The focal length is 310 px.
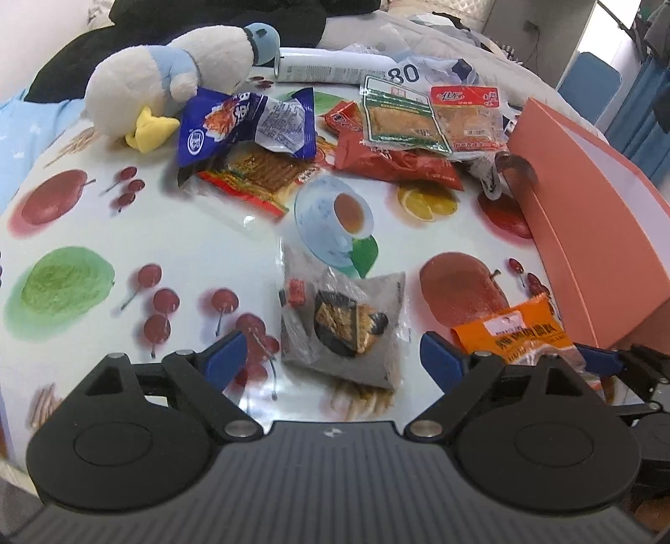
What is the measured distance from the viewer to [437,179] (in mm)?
305

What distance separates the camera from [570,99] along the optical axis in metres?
1.255

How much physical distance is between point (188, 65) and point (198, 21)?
0.920ft

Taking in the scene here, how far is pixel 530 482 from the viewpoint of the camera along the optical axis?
38 millimetres

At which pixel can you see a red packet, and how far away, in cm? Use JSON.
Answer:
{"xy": [394, 159], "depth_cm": 31.0}

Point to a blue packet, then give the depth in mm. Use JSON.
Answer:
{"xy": [247, 126], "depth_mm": 283}

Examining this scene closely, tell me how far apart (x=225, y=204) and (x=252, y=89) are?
0.845 feet

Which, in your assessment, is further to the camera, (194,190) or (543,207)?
(543,207)

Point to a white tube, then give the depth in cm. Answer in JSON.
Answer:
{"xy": [335, 71], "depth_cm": 42.9}

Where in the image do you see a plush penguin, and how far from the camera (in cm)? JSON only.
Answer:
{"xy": [168, 80], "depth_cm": 23.8}

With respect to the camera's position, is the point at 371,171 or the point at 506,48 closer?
the point at 371,171

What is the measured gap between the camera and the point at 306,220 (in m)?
0.255

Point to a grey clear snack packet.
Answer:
(341, 324)

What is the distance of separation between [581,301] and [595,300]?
0.053 ft

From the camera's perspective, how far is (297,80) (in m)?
0.430

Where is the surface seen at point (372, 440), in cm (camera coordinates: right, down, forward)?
(0.8, 3.6, 5.7)

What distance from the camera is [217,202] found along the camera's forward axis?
9.81 inches

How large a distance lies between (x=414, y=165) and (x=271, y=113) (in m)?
0.152

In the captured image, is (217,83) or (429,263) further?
(217,83)

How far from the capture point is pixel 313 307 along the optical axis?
0.503ft

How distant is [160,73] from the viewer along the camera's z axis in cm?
22.9

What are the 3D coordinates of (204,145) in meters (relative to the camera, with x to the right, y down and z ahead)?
(-0.119, -0.107, 0.254)
